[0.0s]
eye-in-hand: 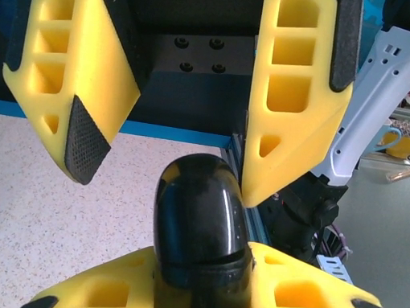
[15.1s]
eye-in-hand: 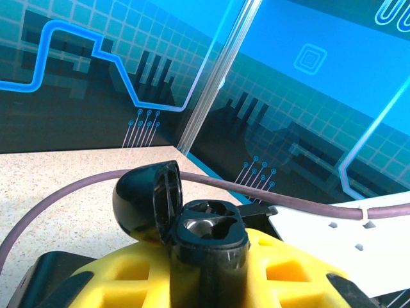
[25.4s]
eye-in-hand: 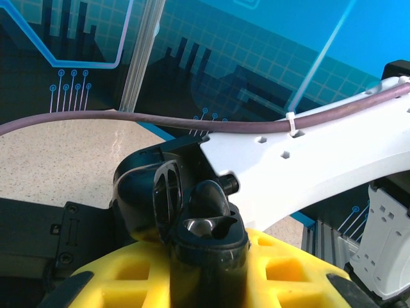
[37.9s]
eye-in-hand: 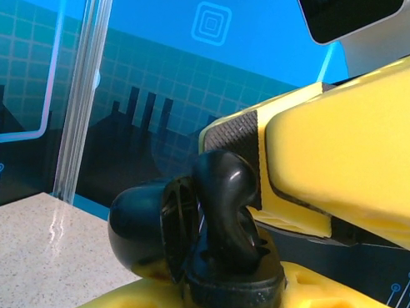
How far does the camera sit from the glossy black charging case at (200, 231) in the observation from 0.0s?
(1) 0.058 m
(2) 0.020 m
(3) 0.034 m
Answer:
1
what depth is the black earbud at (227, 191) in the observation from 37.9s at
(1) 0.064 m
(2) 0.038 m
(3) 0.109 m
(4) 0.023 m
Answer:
1
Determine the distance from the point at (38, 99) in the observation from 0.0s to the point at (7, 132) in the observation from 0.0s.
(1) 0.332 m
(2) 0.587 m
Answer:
2
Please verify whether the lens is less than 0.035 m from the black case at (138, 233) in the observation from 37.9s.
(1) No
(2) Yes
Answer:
1
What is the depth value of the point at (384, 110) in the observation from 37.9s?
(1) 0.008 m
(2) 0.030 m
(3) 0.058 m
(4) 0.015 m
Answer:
3
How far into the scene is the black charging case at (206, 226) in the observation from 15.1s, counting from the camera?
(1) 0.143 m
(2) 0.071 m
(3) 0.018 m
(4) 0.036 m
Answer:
2
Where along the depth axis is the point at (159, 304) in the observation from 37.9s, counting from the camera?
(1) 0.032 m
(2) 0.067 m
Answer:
2
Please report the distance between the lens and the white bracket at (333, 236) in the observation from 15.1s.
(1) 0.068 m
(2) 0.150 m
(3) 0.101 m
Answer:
2
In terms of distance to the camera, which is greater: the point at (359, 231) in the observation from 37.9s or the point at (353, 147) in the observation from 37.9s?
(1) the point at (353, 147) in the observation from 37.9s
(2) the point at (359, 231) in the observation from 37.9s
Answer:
2
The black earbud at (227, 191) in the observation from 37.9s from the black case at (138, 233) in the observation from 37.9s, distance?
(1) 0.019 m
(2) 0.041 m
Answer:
1
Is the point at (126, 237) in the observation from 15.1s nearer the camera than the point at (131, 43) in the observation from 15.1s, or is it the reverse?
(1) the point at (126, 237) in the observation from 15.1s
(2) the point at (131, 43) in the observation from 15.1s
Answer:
1
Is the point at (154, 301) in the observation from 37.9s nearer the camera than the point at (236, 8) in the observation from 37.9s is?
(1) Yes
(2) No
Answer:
1
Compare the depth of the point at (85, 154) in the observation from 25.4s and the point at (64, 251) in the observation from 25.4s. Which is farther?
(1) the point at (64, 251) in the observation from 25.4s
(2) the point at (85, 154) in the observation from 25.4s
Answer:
2
